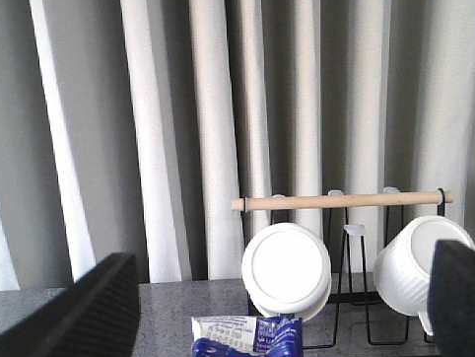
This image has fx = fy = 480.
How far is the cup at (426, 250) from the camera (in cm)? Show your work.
Real size ≈ 11.5 cm
Edges: (397, 311), (443, 217)
Size in the image = √((443 - 397)² + (311 - 217)²) = 105 px
Distance = focal length × real size / size in the image = 480 × 11.5 / 105 = 52.6 cm
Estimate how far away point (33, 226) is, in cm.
68.5
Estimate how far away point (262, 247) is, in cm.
47.5
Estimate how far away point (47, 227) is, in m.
0.698
